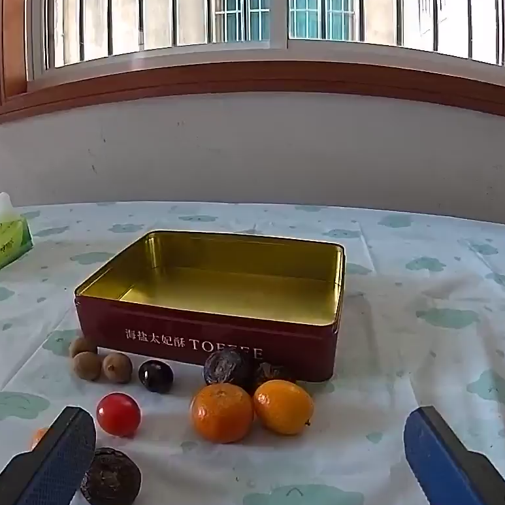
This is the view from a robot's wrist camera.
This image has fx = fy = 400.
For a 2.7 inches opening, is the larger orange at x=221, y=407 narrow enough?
Yes
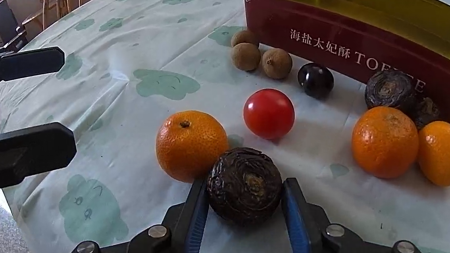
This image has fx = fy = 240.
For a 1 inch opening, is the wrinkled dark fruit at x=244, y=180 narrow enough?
No
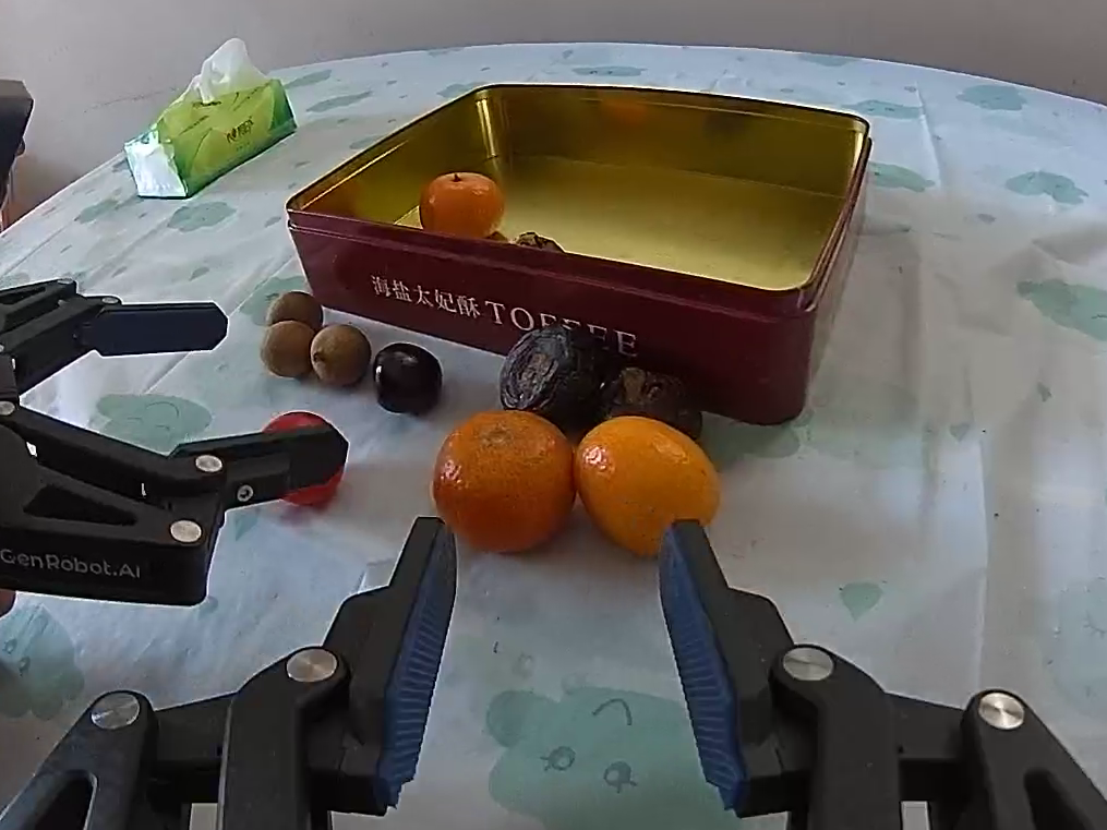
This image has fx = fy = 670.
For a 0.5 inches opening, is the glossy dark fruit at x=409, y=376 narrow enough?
No
